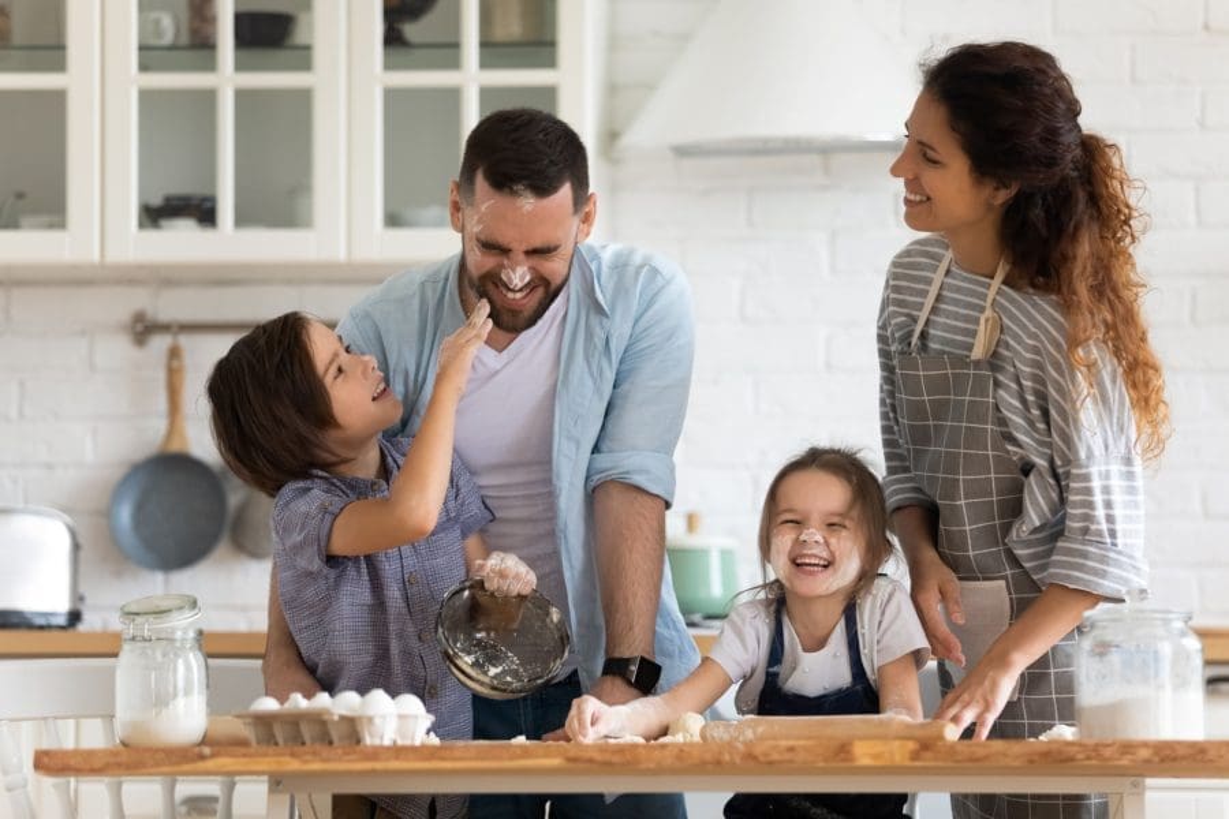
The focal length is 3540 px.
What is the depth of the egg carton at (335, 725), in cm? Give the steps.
Edges: (247, 727), (430, 727)
Physical size ≈ 16.9 cm
Apparent size = 430 − 247 = 183 px
Depth = focal length × physical size ÷ apparent size = 3540 × 16.9 ÷ 183 = 326.9 cm
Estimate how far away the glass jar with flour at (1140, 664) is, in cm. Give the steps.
Edges: (1140, 605), (1140, 739)
Physical size ≈ 12.6 cm
Apparent size = 739 − 605 = 134 px
Depth = focal length × physical size ÷ apparent size = 3540 × 12.6 ÷ 134 = 332.9 cm
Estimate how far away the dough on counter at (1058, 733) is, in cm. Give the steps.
Edges: (1037, 737), (1079, 736)
Physical size ≈ 3.9 cm
Apparent size = √((1079 − 1037)² + (737 − 736)²) = 42 px
Depth = focal length × physical size ÷ apparent size = 3540 × 3.9 ÷ 42 = 328.7 cm
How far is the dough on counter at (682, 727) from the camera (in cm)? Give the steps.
Edges: (662, 737), (701, 737)
Physical size ≈ 3.7 cm
Apparent size = 701 − 662 = 39 px
Depth = focal length × physical size ÷ apparent size = 3540 × 3.7 ÷ 39 = 335.8 cm
